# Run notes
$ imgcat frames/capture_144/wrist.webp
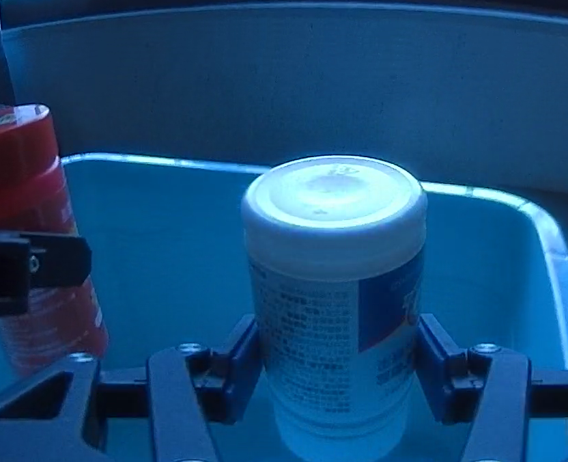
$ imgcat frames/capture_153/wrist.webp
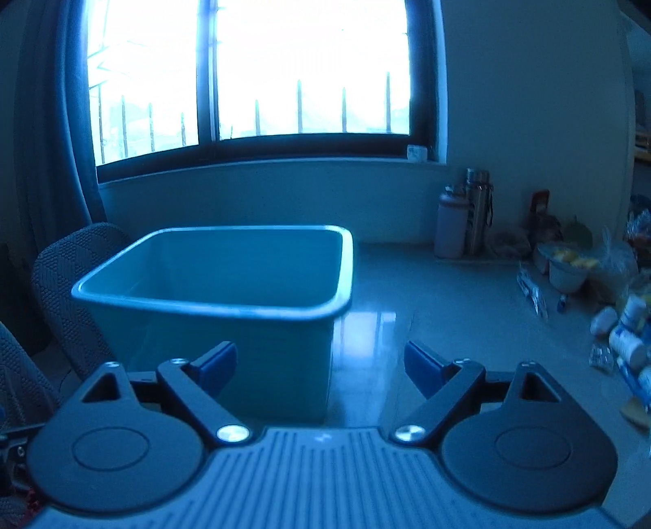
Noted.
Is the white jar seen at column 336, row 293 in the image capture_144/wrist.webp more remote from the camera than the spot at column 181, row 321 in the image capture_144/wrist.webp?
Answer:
No.
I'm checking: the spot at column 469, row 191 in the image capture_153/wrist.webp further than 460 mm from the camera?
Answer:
Yes.
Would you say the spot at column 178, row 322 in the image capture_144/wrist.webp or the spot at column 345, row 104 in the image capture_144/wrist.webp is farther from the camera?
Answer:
The spot at column 345, row 104 in the image capture_144/wrist.webp, by depth.
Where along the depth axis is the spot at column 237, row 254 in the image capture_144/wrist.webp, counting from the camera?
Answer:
Its depth is about 315 mm.
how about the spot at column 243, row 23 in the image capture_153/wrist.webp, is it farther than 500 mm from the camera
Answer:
Yes.
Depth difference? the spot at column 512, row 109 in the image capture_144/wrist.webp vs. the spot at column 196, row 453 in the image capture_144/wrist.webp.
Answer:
I'd say 552 mm.
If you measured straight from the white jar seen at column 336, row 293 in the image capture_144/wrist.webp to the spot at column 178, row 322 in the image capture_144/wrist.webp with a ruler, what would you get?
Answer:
That's roughly 266 mm.
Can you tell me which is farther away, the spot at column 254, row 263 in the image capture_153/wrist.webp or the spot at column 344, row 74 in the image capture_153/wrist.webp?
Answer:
Looks like the spot at column 344, row 74 in the image capture_153/wrist.webp.
